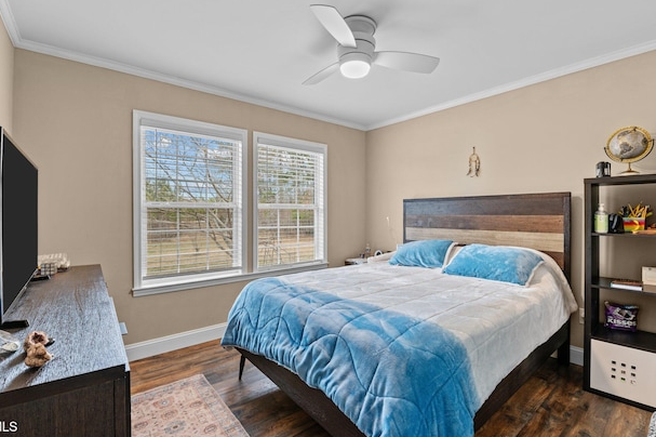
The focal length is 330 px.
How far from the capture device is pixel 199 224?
3.40 meters

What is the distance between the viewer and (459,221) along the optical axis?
3.66m

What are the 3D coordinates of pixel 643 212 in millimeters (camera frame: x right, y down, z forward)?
(2303, -43, 2409)

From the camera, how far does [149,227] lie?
3117 mm

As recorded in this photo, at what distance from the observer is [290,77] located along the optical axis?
3.14m

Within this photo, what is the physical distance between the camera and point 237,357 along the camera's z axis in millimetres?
3011

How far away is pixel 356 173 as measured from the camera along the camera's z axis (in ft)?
15.8

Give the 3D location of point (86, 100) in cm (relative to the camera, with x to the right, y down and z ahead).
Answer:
(-202, -99, 275)

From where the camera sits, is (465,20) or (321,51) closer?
(465,20)

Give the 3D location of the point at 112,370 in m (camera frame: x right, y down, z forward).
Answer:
(-0.57, 0.40, 0.87)

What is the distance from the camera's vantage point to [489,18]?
7.16 ft

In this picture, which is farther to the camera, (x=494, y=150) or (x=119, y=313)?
(x=494, y=150)

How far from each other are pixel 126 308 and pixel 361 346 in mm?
2425

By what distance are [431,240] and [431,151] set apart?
1137 mm

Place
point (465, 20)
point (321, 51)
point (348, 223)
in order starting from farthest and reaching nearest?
point (348, 223)
point (321, 51)
point (465, 20)

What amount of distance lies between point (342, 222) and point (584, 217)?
2712mm

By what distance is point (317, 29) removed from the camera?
230 centimetres

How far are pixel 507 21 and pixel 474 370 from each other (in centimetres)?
220

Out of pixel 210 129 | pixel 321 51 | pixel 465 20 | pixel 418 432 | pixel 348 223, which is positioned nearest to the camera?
pixel 418 432

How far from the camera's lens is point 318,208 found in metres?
4.41

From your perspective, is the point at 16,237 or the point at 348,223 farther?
the point at 348,223

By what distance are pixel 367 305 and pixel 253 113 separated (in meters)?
2.67

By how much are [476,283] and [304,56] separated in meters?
2.31
